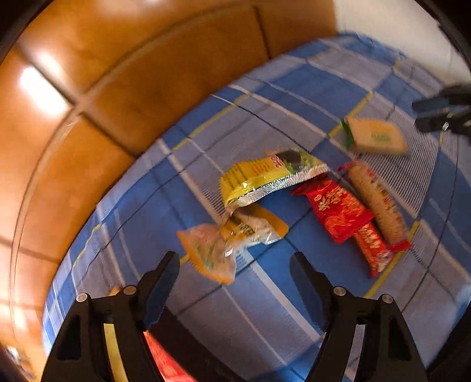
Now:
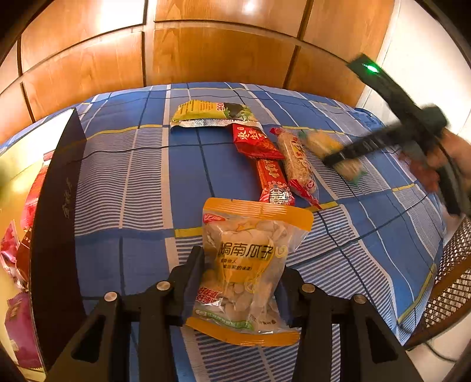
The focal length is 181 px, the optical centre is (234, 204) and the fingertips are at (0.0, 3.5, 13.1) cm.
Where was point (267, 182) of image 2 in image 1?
[373, 258]
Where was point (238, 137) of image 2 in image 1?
[320, 210]
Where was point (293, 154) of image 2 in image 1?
[380, 203]
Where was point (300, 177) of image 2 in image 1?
[398, 233]
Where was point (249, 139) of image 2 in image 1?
[332, 206]
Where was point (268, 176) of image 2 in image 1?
[372, 249]
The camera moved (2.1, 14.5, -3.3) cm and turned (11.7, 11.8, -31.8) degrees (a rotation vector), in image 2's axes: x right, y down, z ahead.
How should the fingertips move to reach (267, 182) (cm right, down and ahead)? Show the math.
Match in image 1: (373, 258)
Lens distortion: too large to triangulate
Estimated depth ≈ 15.6 cm
Right of the camera = (x - centre x) * depth / focal length = (267 - 234) * 15.6 / 181 = 2.8 cm
Down from the camera = (y - centre y) * depth / focal length = (182 - 204) * 15.6 / 181 = -1.9 cm
Offset = (right, down, depth) - fingertips = (2.8, -1.9, 15.6) - (0.0, 3.5, 13.1) = (2.8, -5.4, 2.5) cm
If I closed now, would that point be between the fingertips? no
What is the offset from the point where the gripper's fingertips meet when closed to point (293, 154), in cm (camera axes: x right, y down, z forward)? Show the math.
Match in image 1: (380, 203)
Lens distortion: too large to triangulate
Estimated depth ≈ 17.5 cm
Right of the camera ≈ 6.2 cm
Down from the camera ≈ -5.3 cm
Offset = (right, down, depth) - fingertips = (6.2, -5.3, 17.5) - (0.0, 3.5, 13.1) = (6.2, -8.8, 4.4) cm
If I closed now, would that point be between the fingertips? no
